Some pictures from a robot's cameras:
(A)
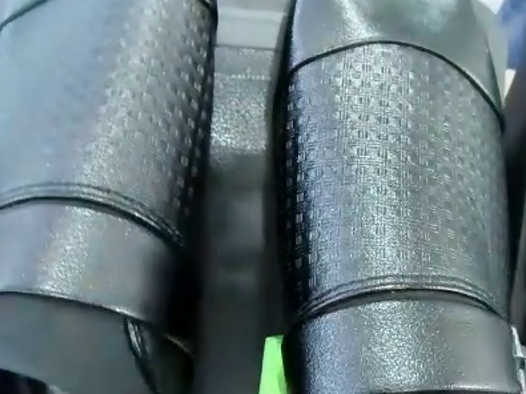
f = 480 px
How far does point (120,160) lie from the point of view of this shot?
12.3 centimetres, roughly.

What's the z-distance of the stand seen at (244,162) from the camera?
Around 18.5 centimetres.

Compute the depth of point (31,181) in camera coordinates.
11.8 centimetres.

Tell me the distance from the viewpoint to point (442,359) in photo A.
Roughly 9.4 centimetres.

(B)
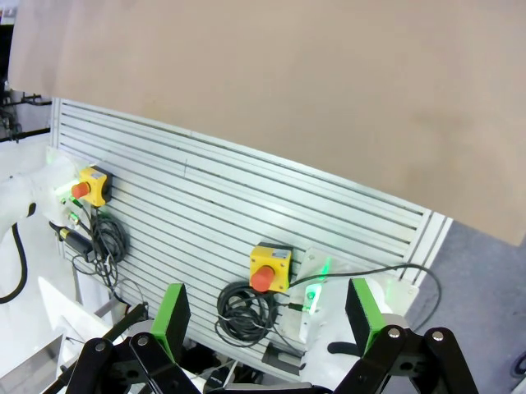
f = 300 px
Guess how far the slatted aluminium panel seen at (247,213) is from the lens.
Maybe 59.9 centimetres.

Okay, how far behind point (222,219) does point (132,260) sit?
Point (132,260) sits 14.1 centimetres further back.

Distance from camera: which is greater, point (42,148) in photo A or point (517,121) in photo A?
Point (517,121) in photo A is the farther one.

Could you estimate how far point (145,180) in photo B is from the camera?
The depth is 66.4 centimetres.

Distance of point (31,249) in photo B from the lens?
90.3 centimetres from the camera.

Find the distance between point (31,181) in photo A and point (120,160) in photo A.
My estimate is 2.5 centimetres.

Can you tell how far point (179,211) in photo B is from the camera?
Roughly 65.8 centimetres.

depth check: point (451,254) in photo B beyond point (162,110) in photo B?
Yes.

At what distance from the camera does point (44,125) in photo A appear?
Depth: 12.5 centimetres.

